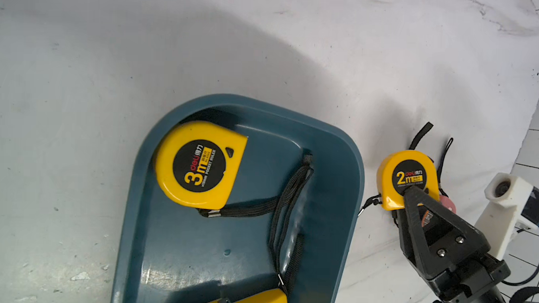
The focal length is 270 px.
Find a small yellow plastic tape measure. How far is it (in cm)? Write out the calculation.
Location: (200, 155)
Endpoints: (183, 205), (210, 123)
Span in the image = √((210 − 183)² + (205 − 123)²) = 86 px
Physical span ≈ 5.5 cm
Depth = focal length × physical span / span in the image = 270 × 5.5 / 86 = 17.3 cm
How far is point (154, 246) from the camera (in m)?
0.206
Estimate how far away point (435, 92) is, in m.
0.361
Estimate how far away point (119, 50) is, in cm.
16.6
